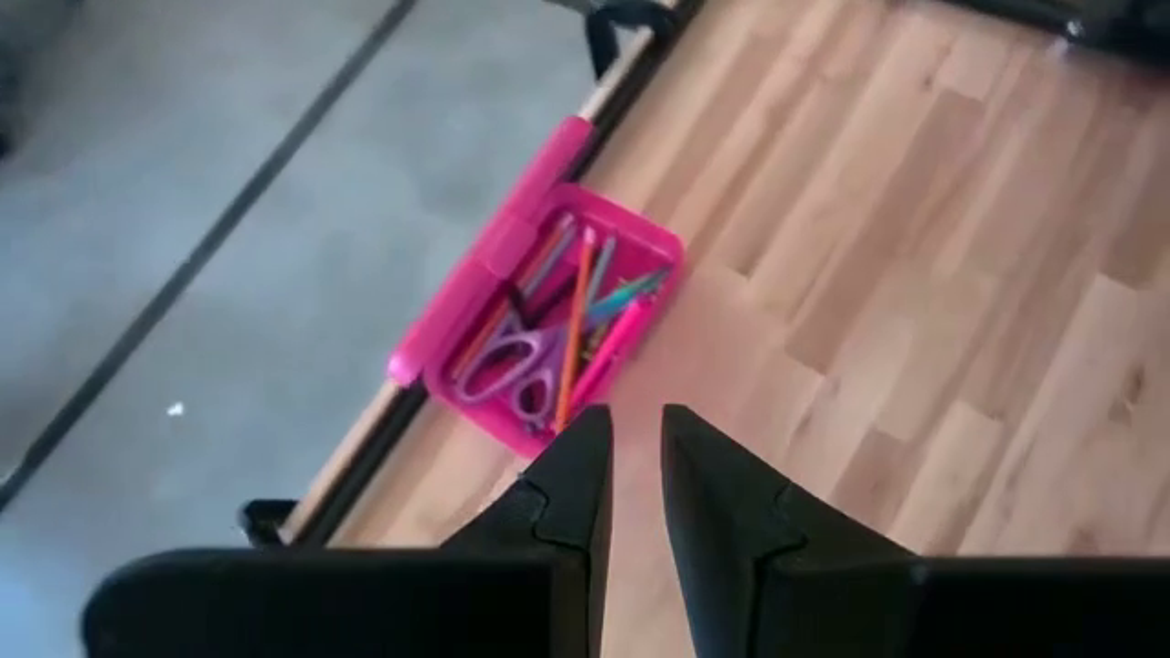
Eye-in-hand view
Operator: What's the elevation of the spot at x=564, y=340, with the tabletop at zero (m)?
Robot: 0.015
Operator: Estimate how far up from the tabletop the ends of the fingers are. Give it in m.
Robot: 0.368
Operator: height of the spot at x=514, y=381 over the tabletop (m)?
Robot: 0.017
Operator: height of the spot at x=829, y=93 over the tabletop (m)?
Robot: 0.000
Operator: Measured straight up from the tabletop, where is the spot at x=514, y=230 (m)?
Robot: 0.159
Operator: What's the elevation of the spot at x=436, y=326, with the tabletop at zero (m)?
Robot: 0.155
